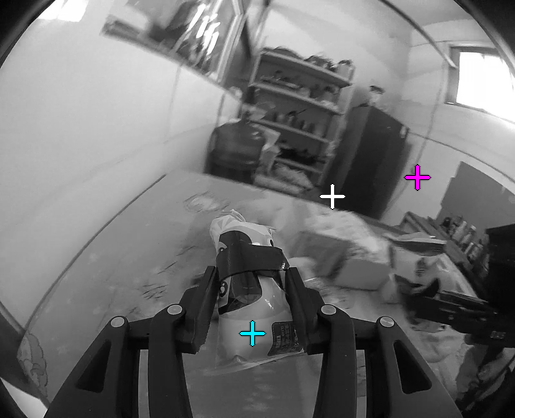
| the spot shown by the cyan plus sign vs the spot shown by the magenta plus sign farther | the spot shown by the magenta plus sign |
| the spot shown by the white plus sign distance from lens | 7 feet |
